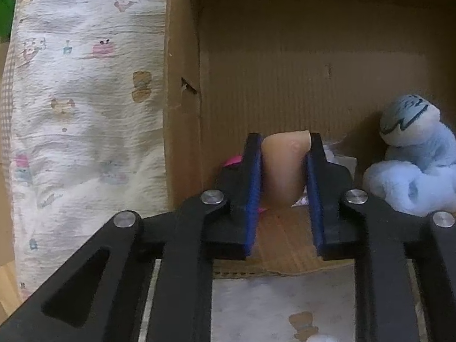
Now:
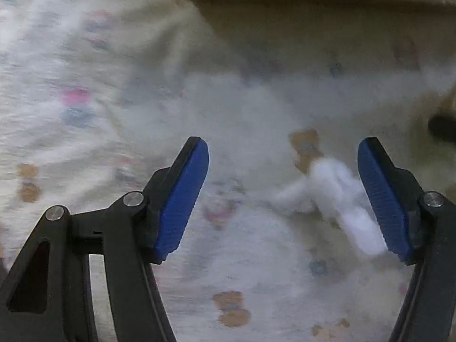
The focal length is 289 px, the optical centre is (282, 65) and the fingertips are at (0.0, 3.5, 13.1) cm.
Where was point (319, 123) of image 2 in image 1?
[314, 307]
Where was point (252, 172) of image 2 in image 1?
out of view
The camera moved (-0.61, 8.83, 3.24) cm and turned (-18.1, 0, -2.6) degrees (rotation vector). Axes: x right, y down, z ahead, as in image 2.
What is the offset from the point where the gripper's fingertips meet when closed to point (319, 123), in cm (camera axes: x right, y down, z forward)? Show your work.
Same point in image 1: (314, 307)
Lens distortion: too large to triangulate
Depth by eye ≈ 17.6 cm
Right of the camera = (x - centre x) × depth / focal length = (319 - 282) × 17.6 / 289 = 2.3 cm
Down from the camera = (y - centre y) × depth / focal length = (123 - 65) × 17.6 / 289 = 3.5 cm
From the fingertips = (right, down, depth) - fingertips = (2.3, 3.5, 17.6) - (0.0, 3.5, 13.1) = (2.3, 0.0, 4.5) cm
If I closed now, would that point be between the fingertips? no
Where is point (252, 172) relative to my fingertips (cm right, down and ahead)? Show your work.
Same point in image 1: out of view, so can't triangulate
Depth by eye ≈ 16.1 cm
Right of the camera ≈ -1.8 cm
Down from the camera ≈ 6.3 cm
From the fingertips = (right, down, depth) - fingertips = (-1.8, 6.3, 16.1) - (0.0, 3.5, 13.1) = (-1.8, 2.8, 3.0) cm
If I closed now, would that point be between the fingertips? no
